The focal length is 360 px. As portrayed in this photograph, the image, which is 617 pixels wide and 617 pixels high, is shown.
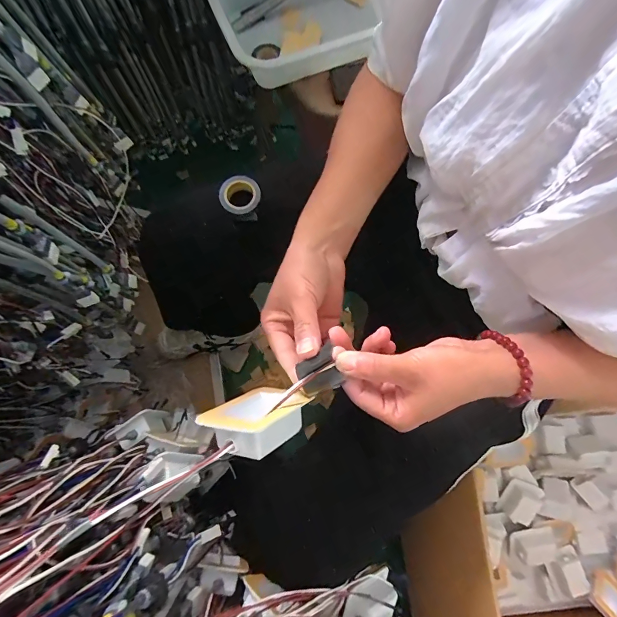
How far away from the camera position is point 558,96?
0.196m

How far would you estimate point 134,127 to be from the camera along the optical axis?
0.851 meters

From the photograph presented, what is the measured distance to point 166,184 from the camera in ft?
3.415

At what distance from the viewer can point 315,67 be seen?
2.069 ft

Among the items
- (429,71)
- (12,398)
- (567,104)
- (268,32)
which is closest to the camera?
(567,104)

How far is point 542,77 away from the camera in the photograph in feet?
0.637

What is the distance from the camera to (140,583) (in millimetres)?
327

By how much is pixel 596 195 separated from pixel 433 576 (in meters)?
0.659

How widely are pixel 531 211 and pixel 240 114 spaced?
3.100 feet

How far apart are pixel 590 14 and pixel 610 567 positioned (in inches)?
34.69

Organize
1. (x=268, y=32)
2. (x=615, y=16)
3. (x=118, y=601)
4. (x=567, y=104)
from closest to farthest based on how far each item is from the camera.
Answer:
(x=615, y=16), (x=567, y=104), (x=118, y=601), (x=268, y=32)

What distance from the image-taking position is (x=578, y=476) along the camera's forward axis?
675 mm

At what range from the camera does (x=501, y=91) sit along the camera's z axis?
0.694 ft

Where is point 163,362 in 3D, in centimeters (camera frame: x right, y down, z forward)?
(-33.9, 12.6, 83.9)

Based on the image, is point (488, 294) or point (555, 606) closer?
point (488, 294)

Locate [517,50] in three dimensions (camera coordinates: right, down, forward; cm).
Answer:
(11.3, -13.9, 19.4)

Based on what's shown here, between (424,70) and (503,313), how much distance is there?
0.719 feet

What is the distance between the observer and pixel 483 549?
0.623 meters

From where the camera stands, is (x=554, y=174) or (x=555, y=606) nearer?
(x=554, y=174)

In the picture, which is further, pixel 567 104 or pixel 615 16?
pixel 567 104

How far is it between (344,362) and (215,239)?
61.9cm

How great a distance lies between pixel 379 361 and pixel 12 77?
0.536 m

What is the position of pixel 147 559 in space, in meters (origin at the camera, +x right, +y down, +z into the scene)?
(-0.155, 0.243, 0.348)
